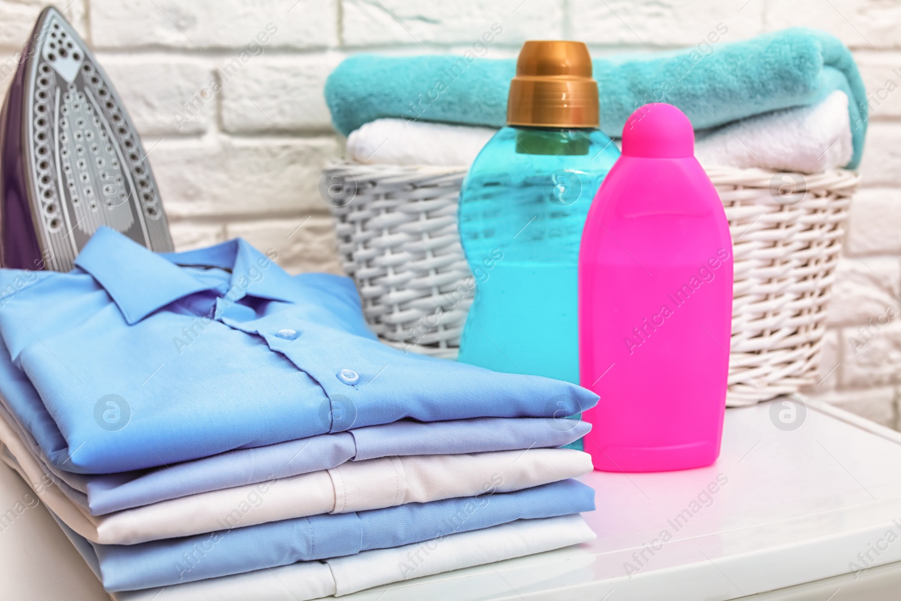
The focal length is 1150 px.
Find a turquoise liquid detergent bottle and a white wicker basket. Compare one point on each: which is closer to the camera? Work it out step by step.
Turquoise liquid detergent bottle: pixel (534, 214), depth ≈ 82.6 cm
White wicker basket: pixel (442, 281), depth ≈ 91.4 cm
Compare the depths: 82.6 < 91.4
Answer: turquoise liquid detergent bottle
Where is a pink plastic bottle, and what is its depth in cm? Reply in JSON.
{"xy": [654, 303], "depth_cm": 74.1}
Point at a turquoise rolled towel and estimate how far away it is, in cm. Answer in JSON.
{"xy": [618, 82], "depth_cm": 86.9}
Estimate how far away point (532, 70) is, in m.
0.77
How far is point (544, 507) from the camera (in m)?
0.68
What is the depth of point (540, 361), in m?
0.83
